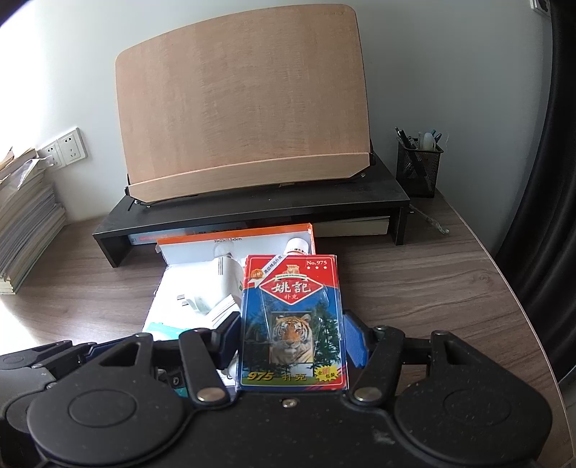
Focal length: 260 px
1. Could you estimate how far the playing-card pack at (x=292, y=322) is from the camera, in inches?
5.1 in
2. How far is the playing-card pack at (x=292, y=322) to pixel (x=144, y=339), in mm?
72 mm
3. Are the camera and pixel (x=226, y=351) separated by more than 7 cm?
yes
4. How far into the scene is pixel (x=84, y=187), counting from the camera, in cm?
53.2 cm
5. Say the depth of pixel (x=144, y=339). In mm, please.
81 mm
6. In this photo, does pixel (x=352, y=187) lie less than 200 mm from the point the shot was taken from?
no
